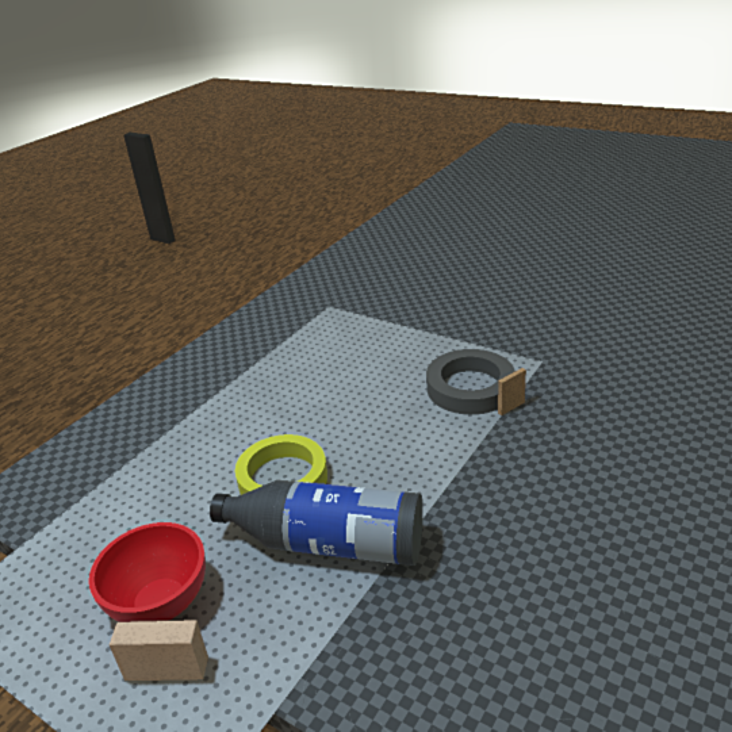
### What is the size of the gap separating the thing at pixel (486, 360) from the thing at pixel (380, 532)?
About 19.6 cm.

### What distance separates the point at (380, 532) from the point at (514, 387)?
About 29.8 cm.

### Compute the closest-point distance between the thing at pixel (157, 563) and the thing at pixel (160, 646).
About 1.1 cm.

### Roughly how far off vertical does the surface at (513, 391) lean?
About 0°.

